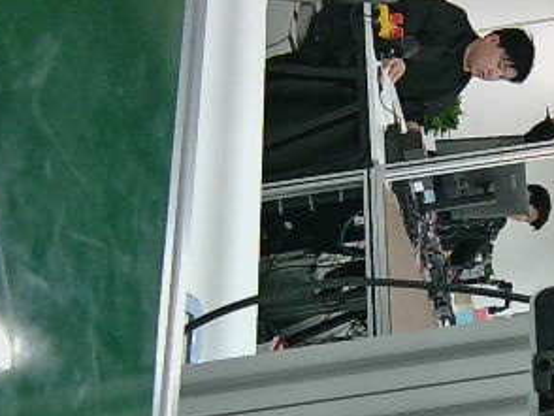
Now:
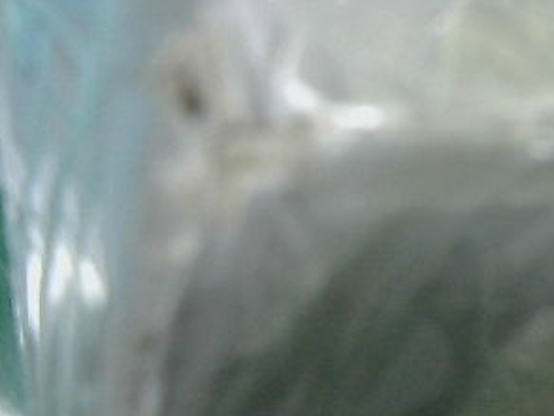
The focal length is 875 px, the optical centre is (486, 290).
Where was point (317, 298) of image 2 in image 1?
out of view
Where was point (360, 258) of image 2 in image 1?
out of view
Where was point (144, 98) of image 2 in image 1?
out of view
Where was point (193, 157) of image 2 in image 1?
out of view
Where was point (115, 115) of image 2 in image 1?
out of view
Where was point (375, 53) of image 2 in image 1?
out of view
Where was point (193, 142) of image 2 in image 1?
out of view
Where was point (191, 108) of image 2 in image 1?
out of view
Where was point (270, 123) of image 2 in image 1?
out of view
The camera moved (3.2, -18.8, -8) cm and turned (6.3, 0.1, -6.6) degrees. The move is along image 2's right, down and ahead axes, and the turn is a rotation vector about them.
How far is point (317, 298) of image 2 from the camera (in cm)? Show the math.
In image 1: out of view, so can't triangulate
Depth ≈ 7.6 cm
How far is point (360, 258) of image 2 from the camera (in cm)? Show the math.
In image 1: out of view, so can't triangulate
Depth ≈ 7.3 cm
